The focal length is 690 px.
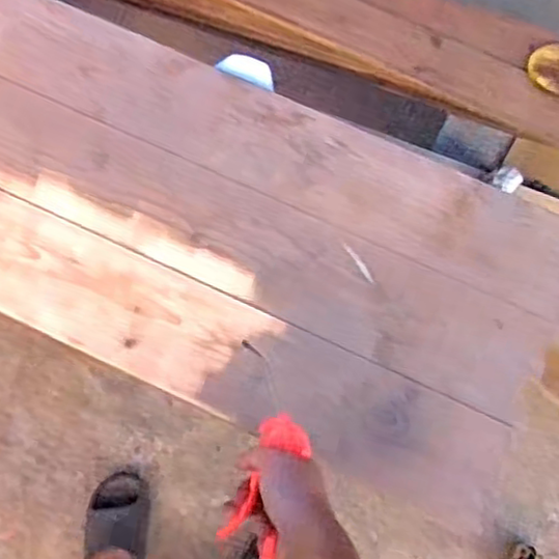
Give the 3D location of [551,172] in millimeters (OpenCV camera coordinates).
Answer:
(407, -160, 1003)

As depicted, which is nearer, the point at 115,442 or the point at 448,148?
the point at 448,148

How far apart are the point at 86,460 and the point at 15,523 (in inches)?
6.38

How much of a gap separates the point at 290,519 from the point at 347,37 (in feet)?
2.078

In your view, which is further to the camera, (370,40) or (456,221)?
(370,40)

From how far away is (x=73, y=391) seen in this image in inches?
55.18

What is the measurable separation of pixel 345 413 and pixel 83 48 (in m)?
0.546

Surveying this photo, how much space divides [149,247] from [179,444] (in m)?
0.709

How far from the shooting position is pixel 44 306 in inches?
30.73

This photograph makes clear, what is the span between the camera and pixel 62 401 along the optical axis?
1400mm

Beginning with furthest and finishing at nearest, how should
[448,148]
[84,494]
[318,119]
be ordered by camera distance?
[84,494], [448,148], [318,119]

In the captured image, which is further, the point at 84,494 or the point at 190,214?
the point at 84,494

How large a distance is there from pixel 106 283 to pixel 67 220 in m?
0.086

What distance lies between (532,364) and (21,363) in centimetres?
100.6

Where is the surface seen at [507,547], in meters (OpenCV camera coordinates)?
(0.423, 0.495, 1.268)

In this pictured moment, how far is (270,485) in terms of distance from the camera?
2.100ft

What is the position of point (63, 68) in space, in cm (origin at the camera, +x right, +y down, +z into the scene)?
(-26.1, -25.7, 86.6)

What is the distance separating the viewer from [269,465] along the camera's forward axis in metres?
0.650

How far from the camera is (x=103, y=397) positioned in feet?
4.626

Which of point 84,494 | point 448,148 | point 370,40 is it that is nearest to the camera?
point 370,40

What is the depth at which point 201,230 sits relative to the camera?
0.799 meters

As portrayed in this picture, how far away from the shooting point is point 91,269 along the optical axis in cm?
79.0

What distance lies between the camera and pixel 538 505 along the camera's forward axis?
1288 millimetres
